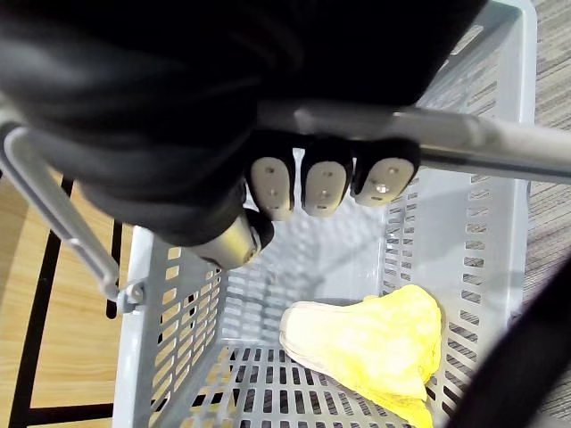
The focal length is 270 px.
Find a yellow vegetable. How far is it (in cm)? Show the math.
Location: (376, 336)
Opposite edges: (287, 352), (439, 357)
Size in pixels = sqrt((439 - 287)^2 + (357 - 352)^2) = 152 px
Actual size: about 15.3 cm
Distance from the camera = focal length * actual size / size in pixels = 270 * 15.3 / 152 = 27.2 cm
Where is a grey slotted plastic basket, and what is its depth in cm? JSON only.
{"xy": [202, 363], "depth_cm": 26.9}
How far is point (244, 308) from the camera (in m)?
0.343
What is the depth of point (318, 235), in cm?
35.6
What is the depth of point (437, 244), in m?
0.248
